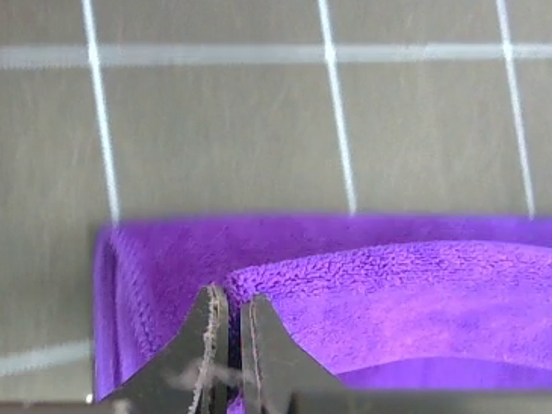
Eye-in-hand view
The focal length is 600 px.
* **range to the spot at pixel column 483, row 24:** 0.31 meters
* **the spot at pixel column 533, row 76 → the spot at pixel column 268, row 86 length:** 0.16 meters
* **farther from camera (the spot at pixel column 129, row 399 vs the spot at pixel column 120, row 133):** The spot at pixel column 120, row 133
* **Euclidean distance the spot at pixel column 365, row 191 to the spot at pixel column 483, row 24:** 0.12 meters
